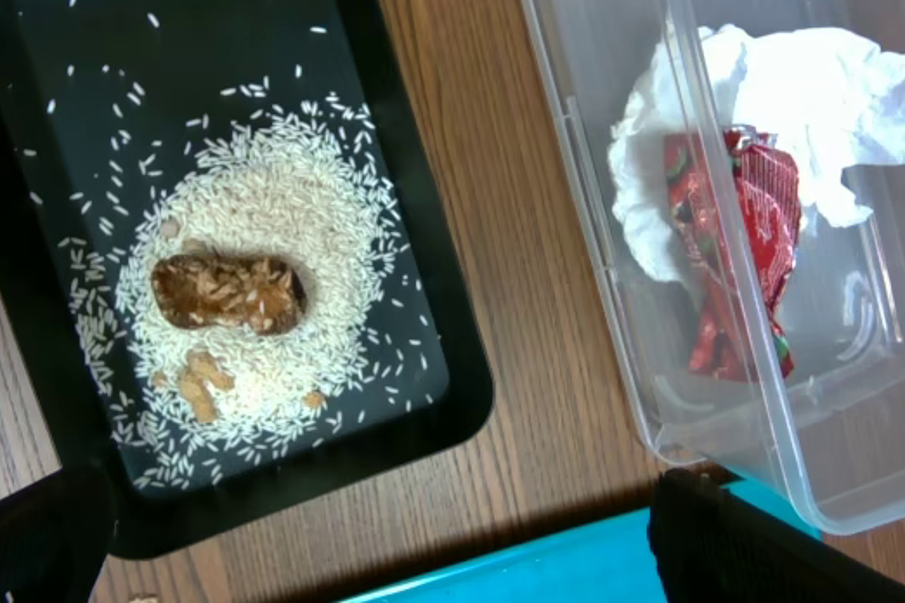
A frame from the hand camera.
| hand lateral shift for the napkin near (x=800, y=84) | right: 221 millimetres |
| forward gap from fingertips along the gripper's pointing direction to the napkin near (x=800, y=84) | 244 millimetres |
| TCP vertical move in camera frame for the napkin near (x=800, y=84) | up |
